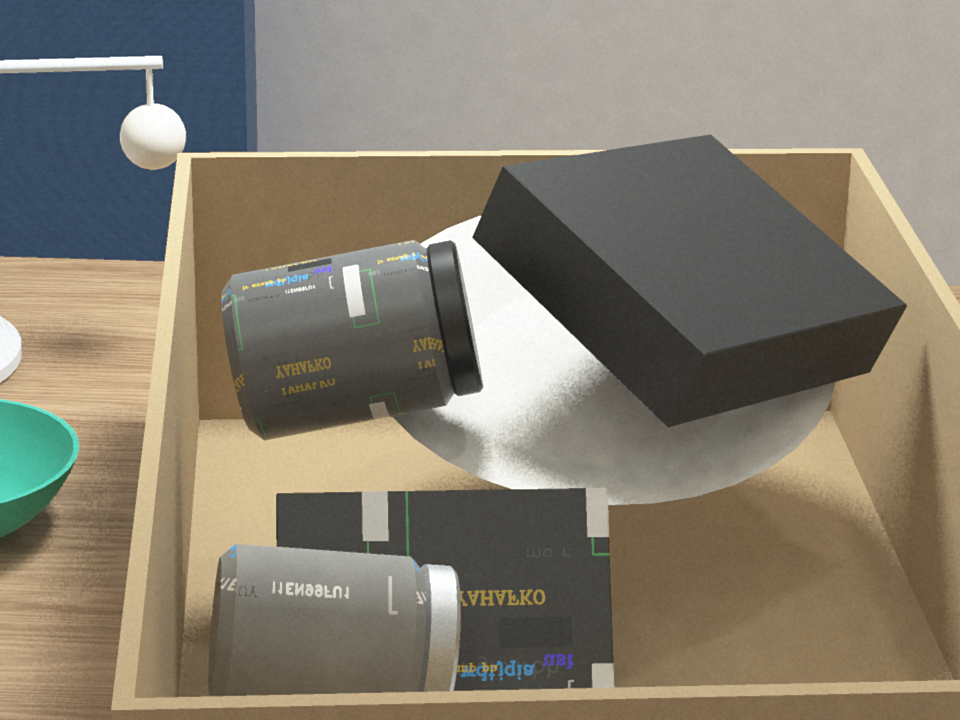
**Question:** What's the distance to the jar at (331, 623) from the camera position?
**Answer:** Close to 1.1 meters.

**Question:** the depth at the point at (214, 508)?
**Answer:** The camera is 1.4 meters from the point at (214, 508).

**Question:** How far is the point at (30, 118) beyond the ball at (152, 136) as seen from the camera?
**Answer:** 1.7 meters, approximately.

**Question:** Can you measure the ball at (152, 136) to the point at (565, 267)?
**Answer:** That's roughly 0.4 meters.

**Question:** Which of the point at (170, 16) or the point at (186, 538) is the shorter distance from the camera?
**Answer:** Closer: the point at (186, 538)

**Question:** Does the box at (687, 275) fall at a range of less than 0.6 meters from the camera? Answer yes or no.
**Answer:** No.

**Question:** Is the point at (744, 715) out past 0.51 meters from the camera? Answer yes or no.
**Answer:** Yes.

